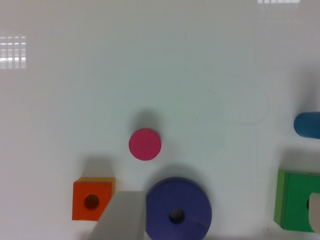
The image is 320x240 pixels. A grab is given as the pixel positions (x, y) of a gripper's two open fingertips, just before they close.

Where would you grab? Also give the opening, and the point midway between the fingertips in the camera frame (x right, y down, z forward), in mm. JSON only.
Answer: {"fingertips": [[124, 130], [167, 155]], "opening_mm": 57, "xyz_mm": [-17, 27, 348]}

